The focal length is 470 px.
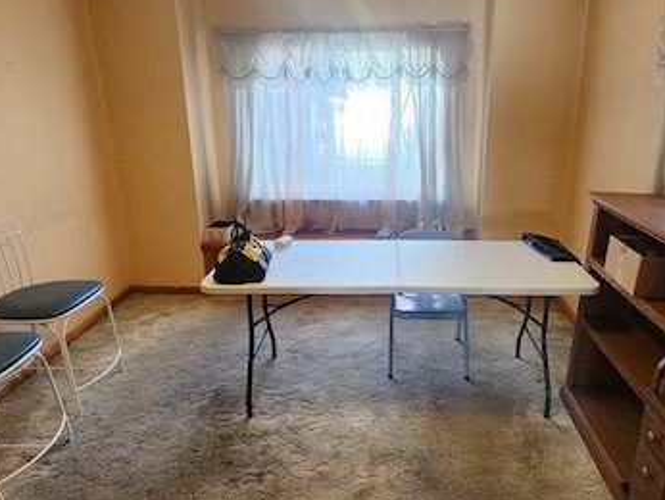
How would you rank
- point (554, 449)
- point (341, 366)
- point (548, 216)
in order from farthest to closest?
point (548, 216)
point (341, 366)
point (554, 449)

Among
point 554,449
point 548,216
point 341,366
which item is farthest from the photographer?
point 548,216

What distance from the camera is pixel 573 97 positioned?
3108 mm

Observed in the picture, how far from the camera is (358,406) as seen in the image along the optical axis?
2352 mm

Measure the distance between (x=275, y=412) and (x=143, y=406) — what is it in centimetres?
68

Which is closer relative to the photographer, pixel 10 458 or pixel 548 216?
pixel 10 458

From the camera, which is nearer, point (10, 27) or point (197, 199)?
point (10, 27)

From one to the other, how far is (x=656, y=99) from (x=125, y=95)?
331 centimetres

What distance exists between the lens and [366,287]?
1.99 m

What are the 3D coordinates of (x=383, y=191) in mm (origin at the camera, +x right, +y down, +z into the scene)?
(443, -464, 3789)

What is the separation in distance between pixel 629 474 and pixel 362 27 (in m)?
3.19

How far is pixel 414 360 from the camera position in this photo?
2.74m

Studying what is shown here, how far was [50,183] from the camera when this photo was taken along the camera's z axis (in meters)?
3.08

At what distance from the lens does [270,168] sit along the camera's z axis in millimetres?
3900

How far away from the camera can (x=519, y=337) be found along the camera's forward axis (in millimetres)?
2658

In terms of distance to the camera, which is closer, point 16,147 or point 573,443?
point 573,443

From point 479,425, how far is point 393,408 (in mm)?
428

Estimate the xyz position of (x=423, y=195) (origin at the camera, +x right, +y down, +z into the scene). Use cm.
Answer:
(75, -43, 368)

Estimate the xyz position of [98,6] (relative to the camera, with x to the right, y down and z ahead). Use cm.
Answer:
(-148, -158, 337)

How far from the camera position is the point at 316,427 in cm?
223

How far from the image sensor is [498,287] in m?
1.91

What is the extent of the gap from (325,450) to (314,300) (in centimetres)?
165

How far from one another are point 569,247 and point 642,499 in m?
2.29
